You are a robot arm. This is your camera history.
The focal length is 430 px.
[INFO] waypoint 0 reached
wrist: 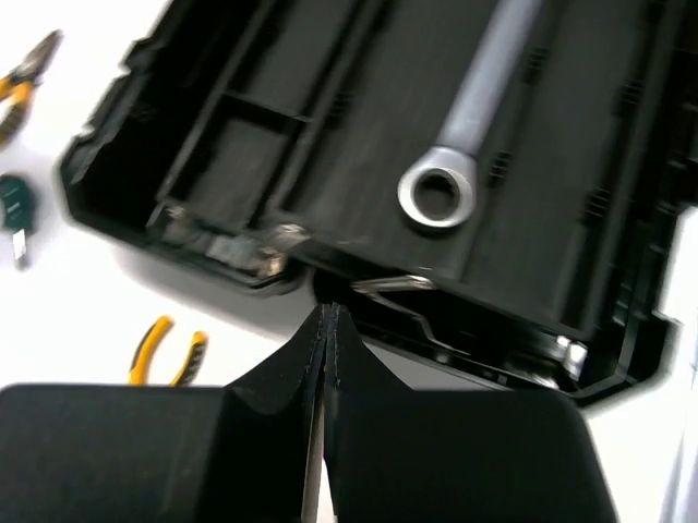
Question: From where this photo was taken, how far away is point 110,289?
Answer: 428 millimetres

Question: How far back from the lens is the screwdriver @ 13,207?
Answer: 428 millimetres

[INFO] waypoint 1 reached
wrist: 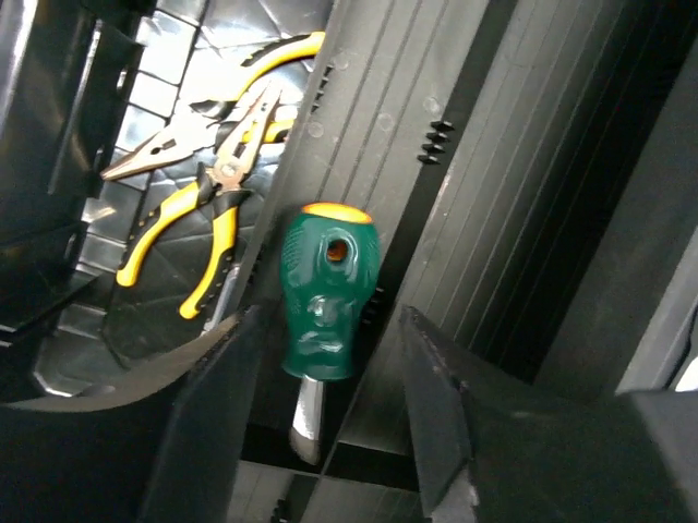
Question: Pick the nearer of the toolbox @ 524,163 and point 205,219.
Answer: the toolbox @ 524,163

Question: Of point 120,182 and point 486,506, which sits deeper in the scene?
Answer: point 120,182

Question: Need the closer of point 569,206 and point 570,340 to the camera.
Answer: point 570,340

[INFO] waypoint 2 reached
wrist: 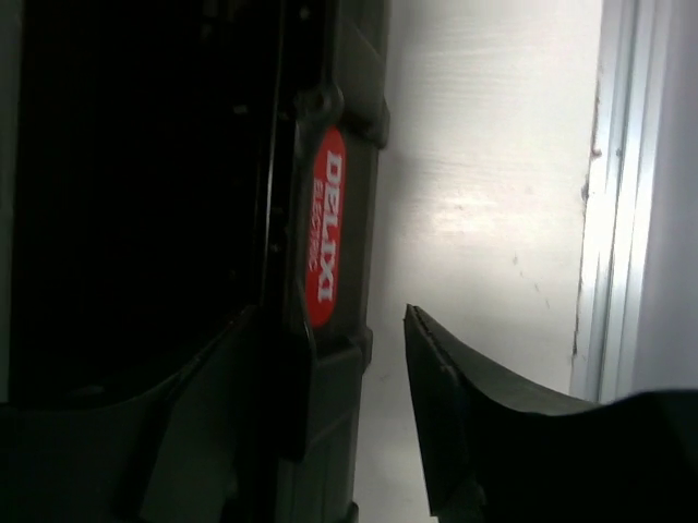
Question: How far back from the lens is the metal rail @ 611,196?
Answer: 270 millimetres

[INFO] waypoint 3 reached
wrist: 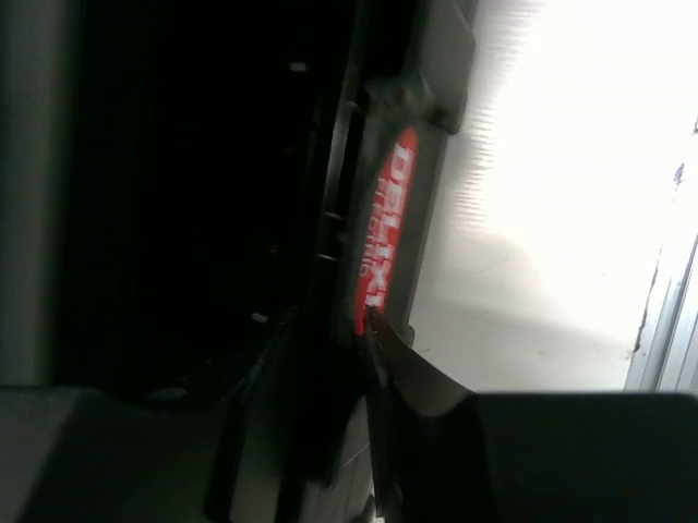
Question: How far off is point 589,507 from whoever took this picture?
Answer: 29 millimetres

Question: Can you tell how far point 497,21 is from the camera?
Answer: 258 millimetres

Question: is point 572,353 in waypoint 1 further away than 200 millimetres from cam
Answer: no

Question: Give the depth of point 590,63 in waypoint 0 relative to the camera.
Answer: 243 millimetres

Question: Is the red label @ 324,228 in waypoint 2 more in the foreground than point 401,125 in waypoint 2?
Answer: yes

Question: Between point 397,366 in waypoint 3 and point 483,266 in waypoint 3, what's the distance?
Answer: 204 millimetres

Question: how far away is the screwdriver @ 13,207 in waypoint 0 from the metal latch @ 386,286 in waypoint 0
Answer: 418 millimetres

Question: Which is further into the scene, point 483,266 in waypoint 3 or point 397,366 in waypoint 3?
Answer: point 483,266 in waypoint 3

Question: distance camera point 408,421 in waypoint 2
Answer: 303 millimetres

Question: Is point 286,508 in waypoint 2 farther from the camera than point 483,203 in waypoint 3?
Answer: no

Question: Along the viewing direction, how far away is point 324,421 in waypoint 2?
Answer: 150 millimetres

